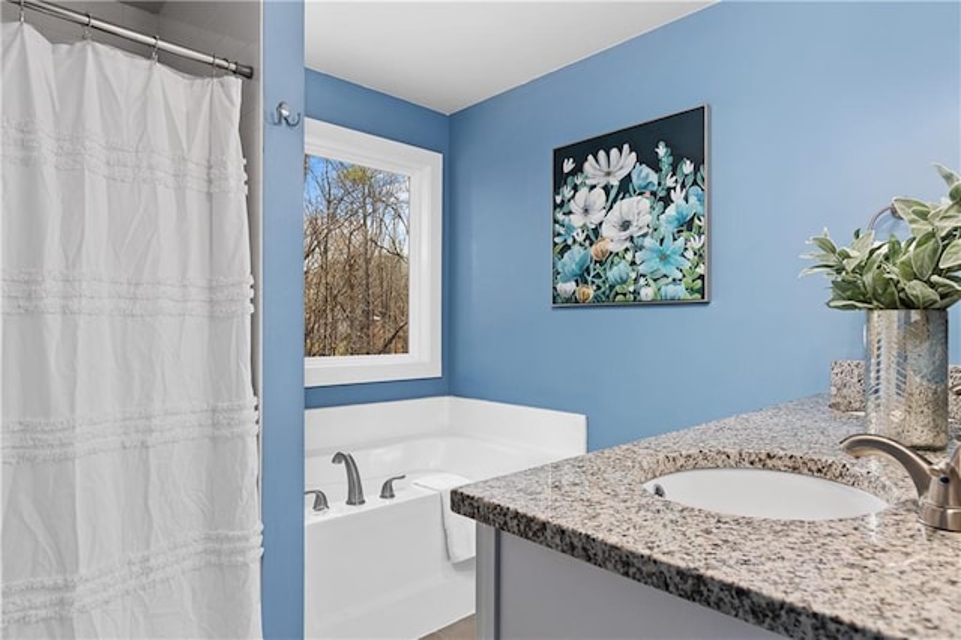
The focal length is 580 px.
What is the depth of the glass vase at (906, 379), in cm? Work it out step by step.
Opposite edges: (908, 310), (908, 447)
Physical span: about 25.6 cm
Span in pixels = 447 - 310 = 137 px
Distance = focal length * physical span / span in pixels = 580 * 25.6 / 137 = 108.4 cm
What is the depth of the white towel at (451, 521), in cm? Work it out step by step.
Opposite edges: (436, 472), (474, 557)
Physical span: about 39.2 cm
Span in pixels = sqrt((474 - 436)^2 + (557 - 472)^2) = 93 px
Distance = focal length * physical span / span in pixels = 580 * 39.2 / 93 = 244.5 cm
